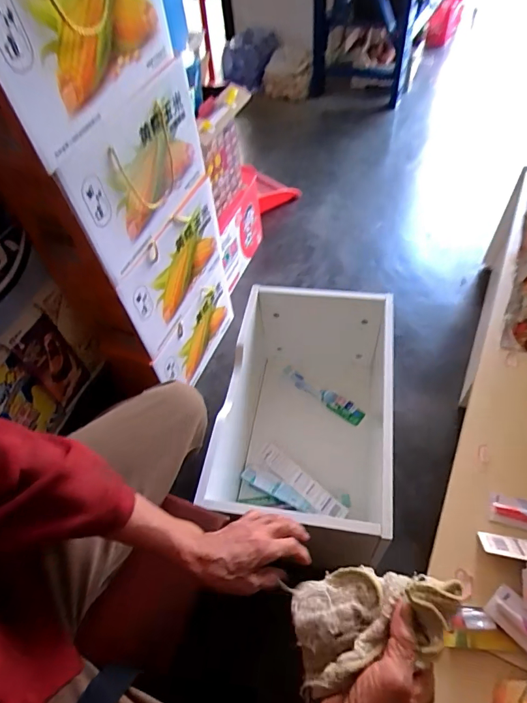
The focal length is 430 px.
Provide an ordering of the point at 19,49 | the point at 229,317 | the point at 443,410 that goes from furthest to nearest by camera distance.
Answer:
1. the point at 229,317
2. the point at 443,410
3. the point at 19,49

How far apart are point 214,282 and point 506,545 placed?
30.36 inches

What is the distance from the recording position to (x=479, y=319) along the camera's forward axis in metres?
1.140

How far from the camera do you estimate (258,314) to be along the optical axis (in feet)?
3.165

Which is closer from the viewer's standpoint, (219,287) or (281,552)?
(281,552)

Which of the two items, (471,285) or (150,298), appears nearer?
(150,298)

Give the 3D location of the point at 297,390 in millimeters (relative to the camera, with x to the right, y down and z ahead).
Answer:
(81, 94, 1033)

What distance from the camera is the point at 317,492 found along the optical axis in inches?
33.52

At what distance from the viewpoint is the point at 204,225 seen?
910 millimetres

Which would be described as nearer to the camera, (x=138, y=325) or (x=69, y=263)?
(x=69, y=263)

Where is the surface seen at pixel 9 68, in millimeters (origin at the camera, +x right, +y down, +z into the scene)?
(-265, -295, 446)

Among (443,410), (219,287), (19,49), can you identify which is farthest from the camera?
(219,287)

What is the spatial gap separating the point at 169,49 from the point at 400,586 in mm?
798

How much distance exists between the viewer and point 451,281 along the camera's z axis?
1.219 meters

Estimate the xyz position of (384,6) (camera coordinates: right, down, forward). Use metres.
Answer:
(0.403, -1.149, 1.427)

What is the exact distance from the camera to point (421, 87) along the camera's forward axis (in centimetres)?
180.7

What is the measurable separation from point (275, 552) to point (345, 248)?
3.411 ft

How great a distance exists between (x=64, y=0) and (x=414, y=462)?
924 mm

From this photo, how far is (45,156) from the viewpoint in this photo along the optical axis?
0.520 meters

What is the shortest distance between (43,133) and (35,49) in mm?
83

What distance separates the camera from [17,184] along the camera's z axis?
0.573 m

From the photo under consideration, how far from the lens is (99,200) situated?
61.9 centimetres

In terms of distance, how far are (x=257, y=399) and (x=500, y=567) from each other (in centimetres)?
62.2
